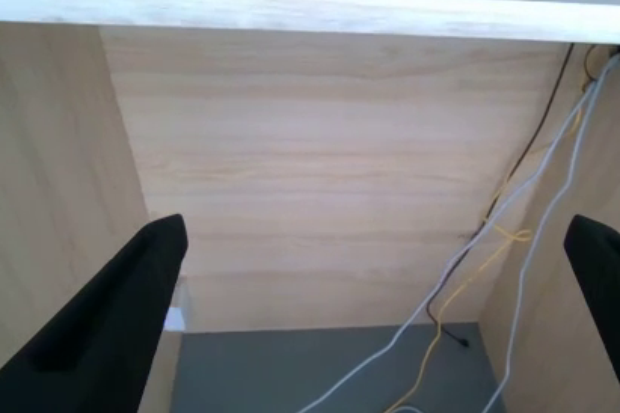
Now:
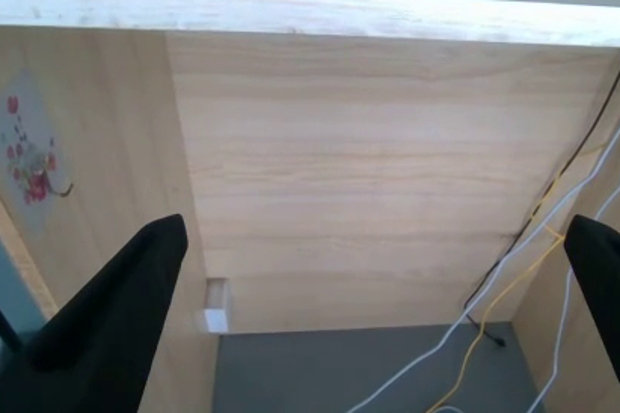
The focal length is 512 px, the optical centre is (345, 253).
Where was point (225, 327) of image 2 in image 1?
[182, 326]
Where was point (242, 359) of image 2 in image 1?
[203, 357]
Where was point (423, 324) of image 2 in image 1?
[384, 325]
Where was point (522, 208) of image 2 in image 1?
[477, 208]
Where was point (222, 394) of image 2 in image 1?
[181, 391]
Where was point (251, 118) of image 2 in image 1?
[193, 116]
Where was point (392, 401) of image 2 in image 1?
[351, 400]
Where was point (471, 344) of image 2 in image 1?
[430, 344]
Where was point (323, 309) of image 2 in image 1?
[285, 308]
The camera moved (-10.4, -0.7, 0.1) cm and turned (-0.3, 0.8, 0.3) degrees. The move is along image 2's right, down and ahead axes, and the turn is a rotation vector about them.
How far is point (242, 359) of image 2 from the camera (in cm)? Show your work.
Match in image 1: (203, 357)
Lens distortion: small
With the camera's turn undone = (203, 357) rotated by (0.3, -0.8, -0.3) degrees = (196, 355)
Parallax in x = 196 - 242 = -46 px
Pixels from centre = 196 - 345 = -149 px
Depth = (focal length · move right - pixels from centre · move ahead) / parallax = (512 · (-10.4) - (-149) · 0.1) / (-46) = (-5324.8 - (-14.9)) / (-46) = -5309.9 / (-46) = 115.4 cm
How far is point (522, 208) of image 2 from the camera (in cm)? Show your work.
Match in image 1: (477, 208)
Lens distortion: small
With the camera's turn undone = (477, 208) rotated by (0.3, -0.8, -0.3) degrees = (469, 205)
Parallax in x = 469 - 522 = -53 px
Pixels from centre = 469 - 345 = 124 px
Depth = (focal length · move right - pixels from centre · move ahead) / parallax = (512 · (-10.4) - 124 · 0.1) / (-53) = (-5324.8 - 12.4) / (-53) = -5337.2 / (-53) = 100.7 cm
